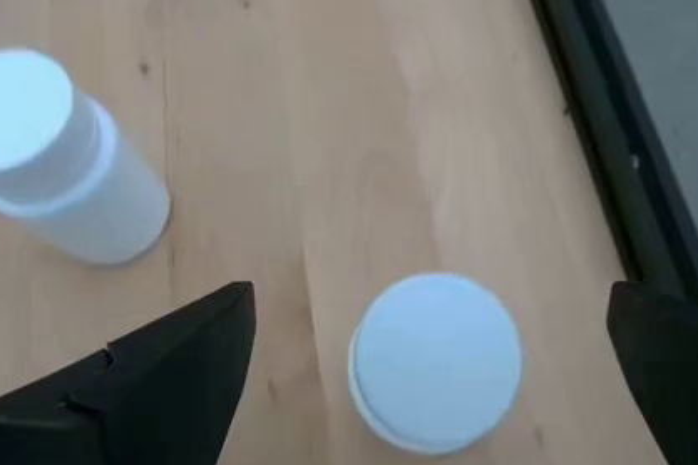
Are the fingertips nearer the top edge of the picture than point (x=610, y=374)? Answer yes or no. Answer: Yes
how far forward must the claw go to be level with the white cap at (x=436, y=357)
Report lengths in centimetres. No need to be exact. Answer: Roughly 1 cm
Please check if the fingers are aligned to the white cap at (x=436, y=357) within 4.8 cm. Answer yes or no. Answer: Yes
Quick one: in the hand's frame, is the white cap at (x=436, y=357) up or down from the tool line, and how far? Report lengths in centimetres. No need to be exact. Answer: Down: 2 cm
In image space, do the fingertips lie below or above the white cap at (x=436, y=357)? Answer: Above
